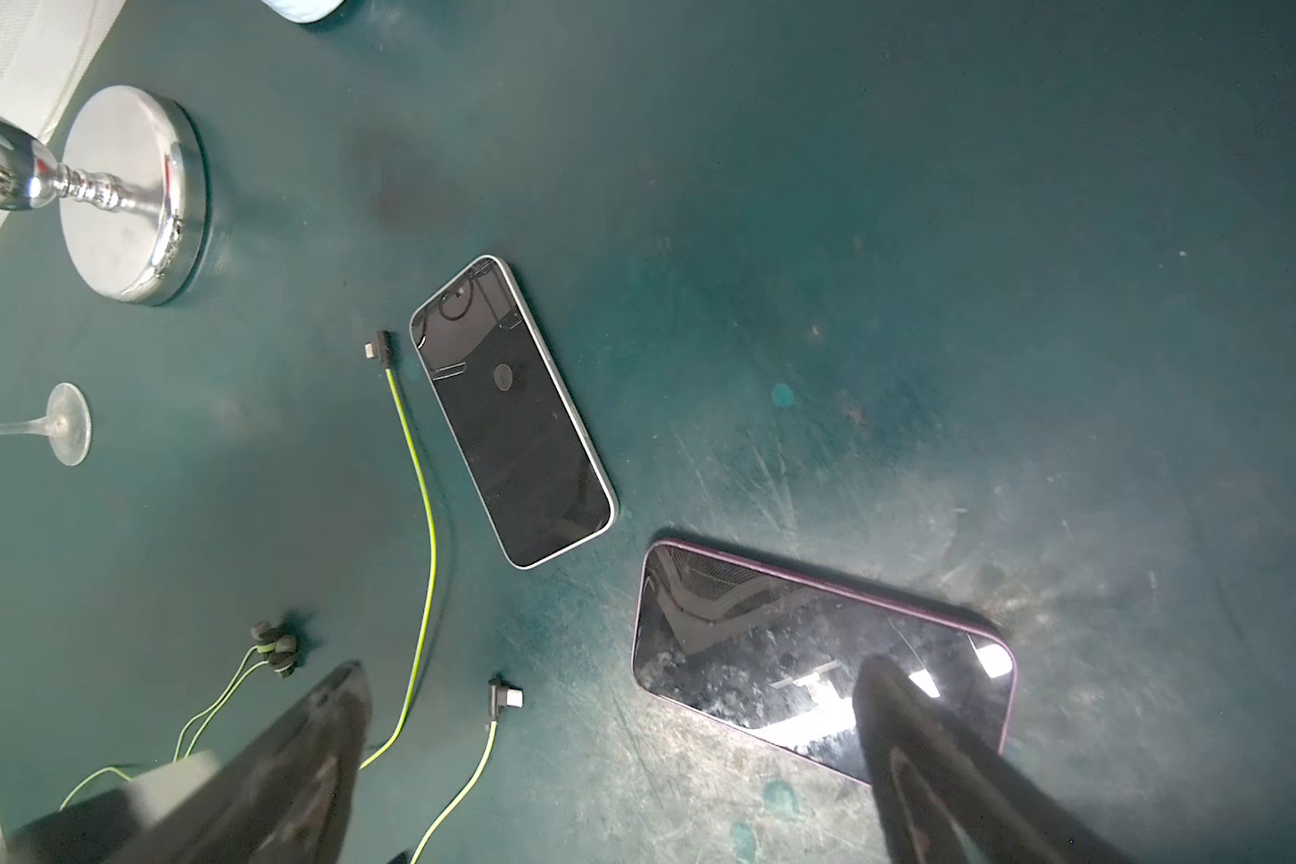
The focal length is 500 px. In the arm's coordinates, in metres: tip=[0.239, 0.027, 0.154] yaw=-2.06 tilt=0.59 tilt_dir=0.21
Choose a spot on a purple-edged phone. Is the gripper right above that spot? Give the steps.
Purple-edged phone: at (757, 638)
Going straight down, the gripper lands at: (735, 519)
Offset right in the picture ≈ 0.011 m
Offset up in the picture ≈ -0.048 m
Picture right, in the arm's axes = (cos(yaw), sin(yaw)) = (cos(-2.06), sin(-2.06)) = (-0.470, -0.883)
Picture up, in the arm's axes = (-sin(yaw), cos(yaw)) = (0.883, -0.470)
Move = offset right · picture right + offset up · picture up = 0.011 · (-0.470, -0.883) + (-0.048) · (0.883, -0.470) = (-0.048, 0.013) m
Goal = tip + move = (0.239, 0.027) + (-0.048, 0.013) = (0.191, 0.040) m
Length of the move = √((-0.048)² + 0.013²) = 0.050 m
Lined up (within 0.02 m)? 0.050 ≥ 0.02, so no
